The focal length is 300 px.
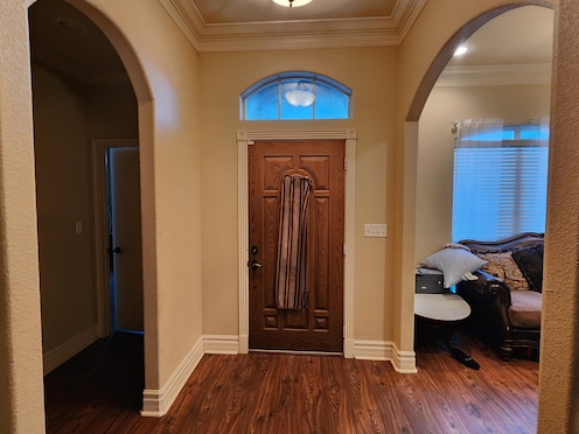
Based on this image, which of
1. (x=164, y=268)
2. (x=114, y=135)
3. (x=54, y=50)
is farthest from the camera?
(x=114, y=135)

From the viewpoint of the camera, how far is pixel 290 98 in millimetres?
2847

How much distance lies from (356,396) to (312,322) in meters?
0.74

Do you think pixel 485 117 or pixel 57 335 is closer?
pixel 57 335

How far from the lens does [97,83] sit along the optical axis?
3.04m

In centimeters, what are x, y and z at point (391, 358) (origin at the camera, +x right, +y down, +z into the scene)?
(92, 128, 279)

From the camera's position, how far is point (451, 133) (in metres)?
3.47

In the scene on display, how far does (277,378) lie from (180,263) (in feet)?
4.06

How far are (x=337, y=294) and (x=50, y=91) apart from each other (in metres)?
3.18

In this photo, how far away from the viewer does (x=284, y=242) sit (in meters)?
2.86

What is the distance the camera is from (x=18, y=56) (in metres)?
0.85

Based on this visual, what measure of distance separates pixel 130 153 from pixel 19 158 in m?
2.56

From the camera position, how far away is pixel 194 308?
8.95 ft

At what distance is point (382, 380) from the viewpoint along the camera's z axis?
2.51 m

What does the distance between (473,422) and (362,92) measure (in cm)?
263

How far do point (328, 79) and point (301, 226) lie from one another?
138 centimetres

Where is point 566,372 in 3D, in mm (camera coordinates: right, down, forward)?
(694, 389, 779)

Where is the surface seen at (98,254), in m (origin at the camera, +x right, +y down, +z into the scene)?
(-2.02, 0.40, 3.18)

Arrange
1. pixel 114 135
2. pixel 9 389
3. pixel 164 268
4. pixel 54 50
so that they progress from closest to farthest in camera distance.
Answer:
1. pixel 9 389
2. pixel 164 268
3. pixel 54 50
4. pixel 114 135

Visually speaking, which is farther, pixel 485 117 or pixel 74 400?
pixel 485 117

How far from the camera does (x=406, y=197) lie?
2.55 metres

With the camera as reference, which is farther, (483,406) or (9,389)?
(483,406)

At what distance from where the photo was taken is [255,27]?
2.58m
